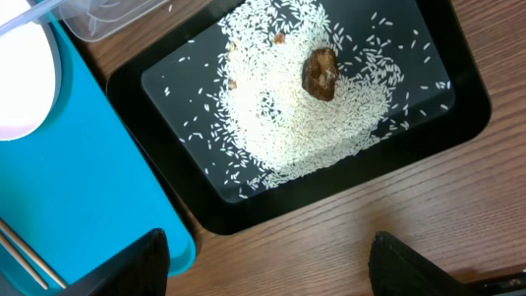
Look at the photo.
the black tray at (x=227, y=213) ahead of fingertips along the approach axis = 20.0 centimeters
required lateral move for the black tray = left
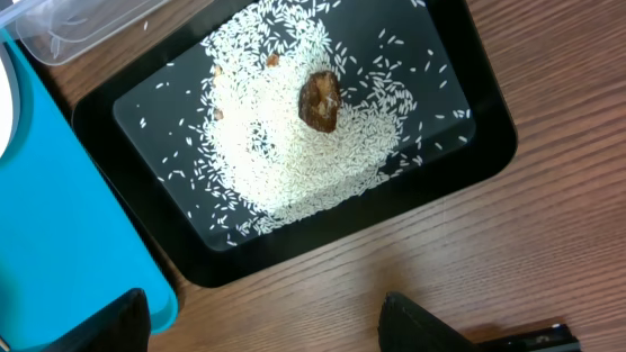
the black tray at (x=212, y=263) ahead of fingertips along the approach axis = 20.2 centimeters
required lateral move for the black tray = left
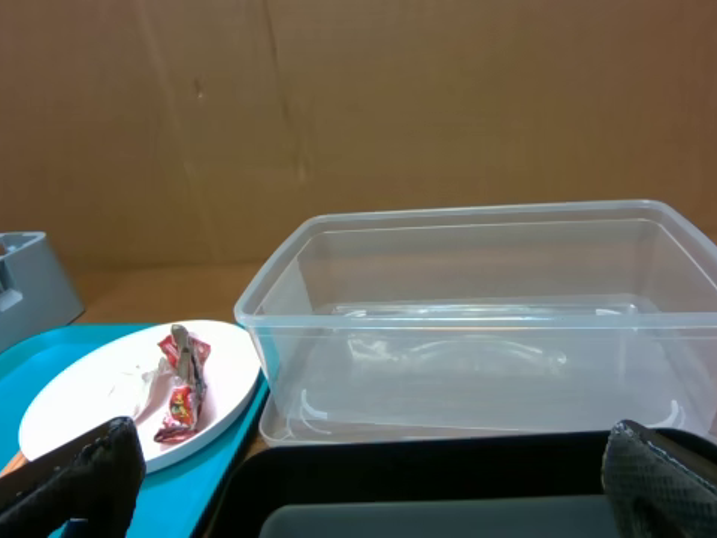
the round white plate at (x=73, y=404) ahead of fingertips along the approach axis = 24.4 centimeters
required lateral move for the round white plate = left
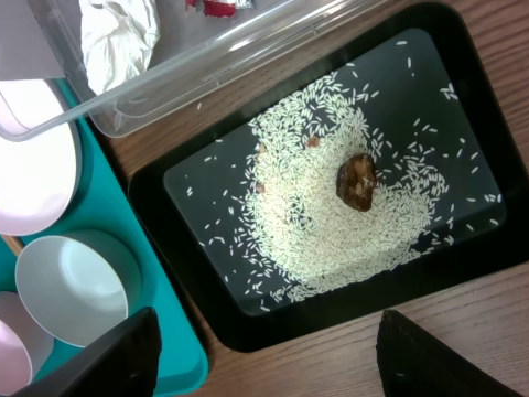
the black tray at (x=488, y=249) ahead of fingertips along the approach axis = 15.9 centimeters
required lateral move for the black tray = right
